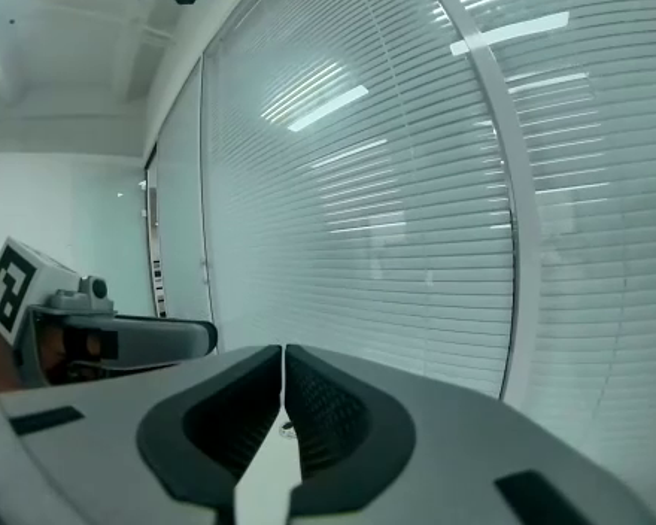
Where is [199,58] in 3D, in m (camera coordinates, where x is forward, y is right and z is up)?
(0.854, -0.701, 1.168)

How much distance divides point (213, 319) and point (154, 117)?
213.9cm

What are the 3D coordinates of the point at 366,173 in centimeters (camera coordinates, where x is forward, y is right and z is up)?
(46.0, 8.5, 18.7)

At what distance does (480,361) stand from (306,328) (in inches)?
16.59

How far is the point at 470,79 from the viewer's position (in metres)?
0.30

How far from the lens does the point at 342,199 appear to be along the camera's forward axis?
50.3 centimetres

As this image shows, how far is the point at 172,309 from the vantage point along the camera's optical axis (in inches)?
56.96

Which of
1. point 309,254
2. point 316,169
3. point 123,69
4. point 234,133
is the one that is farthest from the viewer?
point 123,69

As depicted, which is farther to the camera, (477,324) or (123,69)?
(123,69)

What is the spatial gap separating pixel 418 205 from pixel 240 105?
2.427 ft

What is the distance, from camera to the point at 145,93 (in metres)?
1.84

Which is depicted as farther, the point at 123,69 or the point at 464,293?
the point at 123,69

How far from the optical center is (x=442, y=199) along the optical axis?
0.38 meters

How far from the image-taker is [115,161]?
69.39 inches

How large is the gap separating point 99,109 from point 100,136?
0.40 m

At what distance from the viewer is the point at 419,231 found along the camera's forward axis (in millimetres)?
416

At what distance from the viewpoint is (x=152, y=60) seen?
145.1 cm

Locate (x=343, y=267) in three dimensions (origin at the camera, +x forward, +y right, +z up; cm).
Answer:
(52.7, 3.7, -1.2)

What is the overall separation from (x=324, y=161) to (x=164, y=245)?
150.2 centimetres

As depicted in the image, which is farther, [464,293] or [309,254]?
[309,254]

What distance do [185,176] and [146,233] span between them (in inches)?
67.29

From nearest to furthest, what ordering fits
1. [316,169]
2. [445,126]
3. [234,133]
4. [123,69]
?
[445,126] → [316,169] → [234,133] → [123,69]

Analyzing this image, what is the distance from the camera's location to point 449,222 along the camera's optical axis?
0.38 meters
